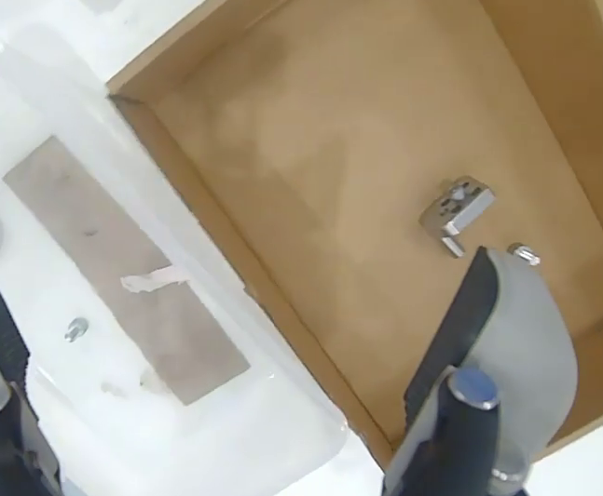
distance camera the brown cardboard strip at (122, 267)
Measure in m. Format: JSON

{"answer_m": 0.299}

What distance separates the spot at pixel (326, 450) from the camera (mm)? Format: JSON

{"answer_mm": 239}

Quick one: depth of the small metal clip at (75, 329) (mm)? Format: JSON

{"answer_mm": 306}

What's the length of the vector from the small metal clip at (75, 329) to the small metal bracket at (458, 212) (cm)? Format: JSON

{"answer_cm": 27.0}

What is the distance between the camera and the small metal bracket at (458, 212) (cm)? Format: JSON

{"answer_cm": 29.1}

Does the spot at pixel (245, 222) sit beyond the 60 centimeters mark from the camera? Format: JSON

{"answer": false}

